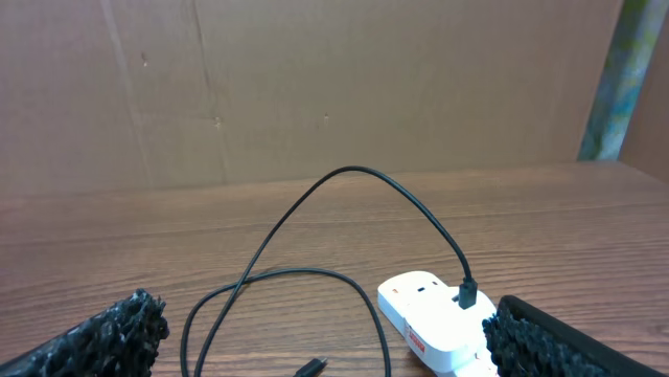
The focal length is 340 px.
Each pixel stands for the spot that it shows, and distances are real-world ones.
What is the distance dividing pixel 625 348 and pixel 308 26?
0.532 meters

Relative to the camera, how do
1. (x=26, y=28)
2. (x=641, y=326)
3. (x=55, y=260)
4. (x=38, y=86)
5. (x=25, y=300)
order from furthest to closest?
(x=38, y=86), (x=26, y=28), (x=55, y=260), (x=25, y=300), (x=641, y=326)

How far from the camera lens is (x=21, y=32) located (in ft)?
1.724

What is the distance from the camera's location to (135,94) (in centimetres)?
56.5

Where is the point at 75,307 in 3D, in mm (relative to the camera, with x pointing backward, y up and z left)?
(-363, -130, 277)

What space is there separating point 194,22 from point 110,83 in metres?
0.179

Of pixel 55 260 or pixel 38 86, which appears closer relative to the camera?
pixel 55 260

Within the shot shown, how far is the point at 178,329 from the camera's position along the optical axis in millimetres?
326

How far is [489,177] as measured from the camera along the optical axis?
1.896 feet

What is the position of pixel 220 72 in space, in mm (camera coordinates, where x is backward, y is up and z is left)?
(-552, 186, 183)

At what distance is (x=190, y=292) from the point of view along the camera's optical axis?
372 millimetres

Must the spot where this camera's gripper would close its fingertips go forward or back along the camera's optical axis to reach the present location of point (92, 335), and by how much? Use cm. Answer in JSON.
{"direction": "back", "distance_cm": 2.6}

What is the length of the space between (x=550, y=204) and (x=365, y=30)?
378mm

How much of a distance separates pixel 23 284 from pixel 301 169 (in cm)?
41.2

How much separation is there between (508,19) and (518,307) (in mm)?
573

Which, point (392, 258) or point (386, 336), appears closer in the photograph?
point (386, 336)

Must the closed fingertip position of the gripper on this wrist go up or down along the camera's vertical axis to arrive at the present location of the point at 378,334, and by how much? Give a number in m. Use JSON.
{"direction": "down", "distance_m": 0.098}

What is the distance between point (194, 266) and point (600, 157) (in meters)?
0.712

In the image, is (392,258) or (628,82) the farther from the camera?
(628,82)

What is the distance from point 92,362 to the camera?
0.219 ft

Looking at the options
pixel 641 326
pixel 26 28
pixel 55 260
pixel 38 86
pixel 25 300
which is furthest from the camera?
pixel 38 86

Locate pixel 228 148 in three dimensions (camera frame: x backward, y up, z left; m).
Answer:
(-0.605, 0.069, 0.185)

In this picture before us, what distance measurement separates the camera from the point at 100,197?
61.6cm

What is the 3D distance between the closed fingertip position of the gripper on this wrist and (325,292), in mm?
274

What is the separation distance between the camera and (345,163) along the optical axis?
62.1 cm

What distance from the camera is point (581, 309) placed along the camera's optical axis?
1.027ft

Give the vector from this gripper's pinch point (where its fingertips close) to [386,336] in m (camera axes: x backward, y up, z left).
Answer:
(-0.208, -0.099, -0.049)
